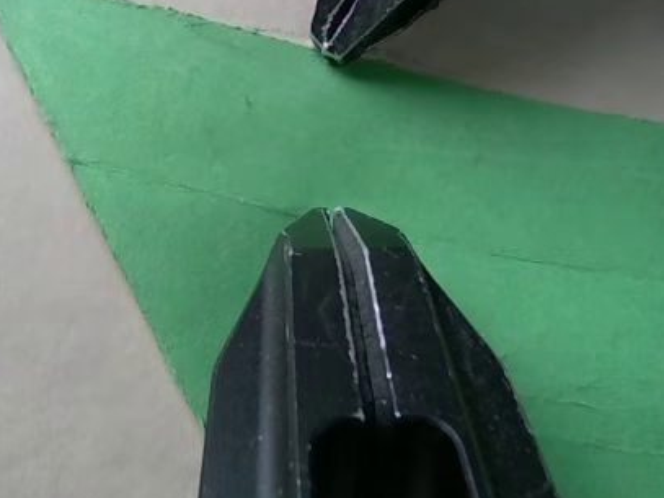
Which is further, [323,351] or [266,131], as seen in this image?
[266,131]

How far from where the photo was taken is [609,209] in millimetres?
115

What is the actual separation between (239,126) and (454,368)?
6.0 cm

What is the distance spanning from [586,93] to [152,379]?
0.093 metres

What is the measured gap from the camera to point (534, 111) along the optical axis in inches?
4.73

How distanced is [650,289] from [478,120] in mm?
40

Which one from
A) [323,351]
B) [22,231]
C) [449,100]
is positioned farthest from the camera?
[449,100]

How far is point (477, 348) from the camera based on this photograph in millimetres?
71

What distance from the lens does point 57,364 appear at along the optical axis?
0.296ft

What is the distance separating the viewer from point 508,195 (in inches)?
4.46

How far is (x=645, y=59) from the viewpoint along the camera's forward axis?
0.127 metres

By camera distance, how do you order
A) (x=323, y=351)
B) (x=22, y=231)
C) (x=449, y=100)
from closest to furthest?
(x=323, y=351)
(x=22, y=231)
(x=449, y=100)

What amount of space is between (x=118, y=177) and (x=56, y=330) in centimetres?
2.6

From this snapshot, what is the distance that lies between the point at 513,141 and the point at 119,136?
0.069 metres

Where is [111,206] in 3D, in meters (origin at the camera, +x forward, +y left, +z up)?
(0.099, 0.035, 0.007)

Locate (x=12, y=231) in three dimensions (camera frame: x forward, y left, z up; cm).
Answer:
(9.6, 4.9, 0.3)

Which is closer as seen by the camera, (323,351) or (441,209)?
(323,351)

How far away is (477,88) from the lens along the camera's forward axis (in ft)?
0.394

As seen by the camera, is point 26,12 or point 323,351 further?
point 26,12

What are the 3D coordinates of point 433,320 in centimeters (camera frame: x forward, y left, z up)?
(6.9, -1.0, -0.7)

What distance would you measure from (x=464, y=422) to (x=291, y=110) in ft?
0.219

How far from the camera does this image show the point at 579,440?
0.319ft

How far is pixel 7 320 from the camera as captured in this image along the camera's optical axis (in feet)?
0.299
